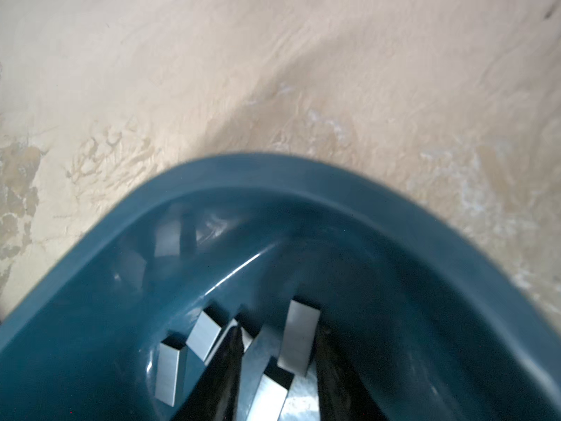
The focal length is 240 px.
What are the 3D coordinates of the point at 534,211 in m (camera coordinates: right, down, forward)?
(0.082, 0.000, 0.077)

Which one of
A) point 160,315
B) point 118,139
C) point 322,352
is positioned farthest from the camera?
point 118,139

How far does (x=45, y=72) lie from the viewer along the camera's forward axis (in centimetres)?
16.3

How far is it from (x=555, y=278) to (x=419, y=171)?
4.9 centimetres

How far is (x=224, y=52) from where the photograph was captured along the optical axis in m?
0.117

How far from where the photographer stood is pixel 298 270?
0.100m

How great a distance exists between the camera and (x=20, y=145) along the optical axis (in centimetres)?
17.1

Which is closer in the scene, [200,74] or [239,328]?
[239,328]

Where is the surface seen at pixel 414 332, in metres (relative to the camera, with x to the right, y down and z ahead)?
(0.048, 0.041, 0.085)

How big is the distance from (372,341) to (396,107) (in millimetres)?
85

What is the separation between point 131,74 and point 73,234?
0.333ft

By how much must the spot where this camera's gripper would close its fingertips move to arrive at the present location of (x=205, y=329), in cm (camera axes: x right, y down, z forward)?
(-3.3, 0.2, 1.5)

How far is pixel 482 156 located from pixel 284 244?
0.077 meters

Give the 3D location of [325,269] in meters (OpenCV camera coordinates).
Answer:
(0.018, 0.023, 0.097)

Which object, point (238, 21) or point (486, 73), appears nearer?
point (486, 73)

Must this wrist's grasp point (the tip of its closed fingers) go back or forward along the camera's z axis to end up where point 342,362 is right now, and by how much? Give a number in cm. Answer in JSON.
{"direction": "back", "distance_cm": 2.2}

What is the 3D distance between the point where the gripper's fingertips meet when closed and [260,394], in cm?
2.6

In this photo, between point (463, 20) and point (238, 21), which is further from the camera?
point (238, 21)

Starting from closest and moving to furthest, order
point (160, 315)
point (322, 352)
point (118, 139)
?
1. point (322, 352)
2. point (160, 315)
3. point (118, 139)

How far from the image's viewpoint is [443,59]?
0.087 m

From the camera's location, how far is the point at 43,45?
6.45 inches

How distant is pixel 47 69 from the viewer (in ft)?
0.532

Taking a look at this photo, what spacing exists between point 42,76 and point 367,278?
0.240 metres

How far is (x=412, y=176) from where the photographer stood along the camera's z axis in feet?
0.293

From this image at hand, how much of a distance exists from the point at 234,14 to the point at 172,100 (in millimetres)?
51

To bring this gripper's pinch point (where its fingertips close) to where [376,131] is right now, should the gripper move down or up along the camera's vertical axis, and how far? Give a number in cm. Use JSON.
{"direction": "up", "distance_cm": 7.9}

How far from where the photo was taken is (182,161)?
125mm
